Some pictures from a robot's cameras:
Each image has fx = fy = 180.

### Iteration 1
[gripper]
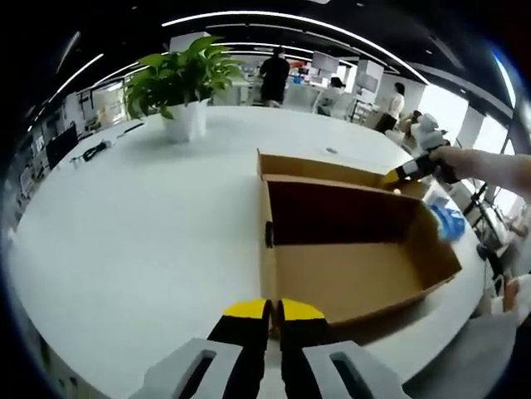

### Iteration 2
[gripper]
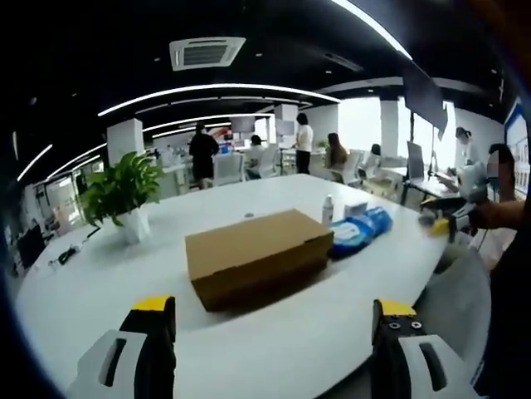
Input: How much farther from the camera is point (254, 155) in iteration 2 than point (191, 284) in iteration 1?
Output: 263.7 centimetres
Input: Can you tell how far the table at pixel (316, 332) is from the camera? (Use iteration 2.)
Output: 24.2 centimetres
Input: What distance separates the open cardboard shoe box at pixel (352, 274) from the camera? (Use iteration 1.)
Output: 21.3 centimetres
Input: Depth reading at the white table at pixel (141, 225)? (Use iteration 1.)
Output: 22.9 centimetres
